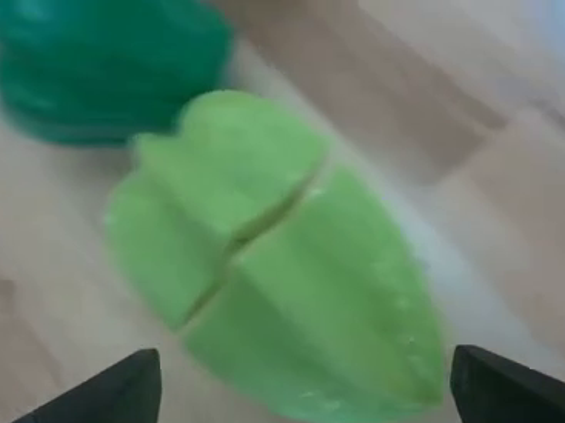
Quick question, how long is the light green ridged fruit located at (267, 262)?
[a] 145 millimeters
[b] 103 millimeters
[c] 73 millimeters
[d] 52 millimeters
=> c
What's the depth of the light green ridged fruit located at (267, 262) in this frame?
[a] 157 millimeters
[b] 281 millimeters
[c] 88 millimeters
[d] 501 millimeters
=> c
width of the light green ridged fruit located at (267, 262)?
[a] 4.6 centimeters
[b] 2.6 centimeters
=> a
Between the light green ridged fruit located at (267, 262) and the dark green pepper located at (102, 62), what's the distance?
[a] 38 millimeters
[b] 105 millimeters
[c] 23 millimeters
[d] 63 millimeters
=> d
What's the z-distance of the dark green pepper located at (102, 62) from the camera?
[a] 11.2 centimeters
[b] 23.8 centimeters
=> a
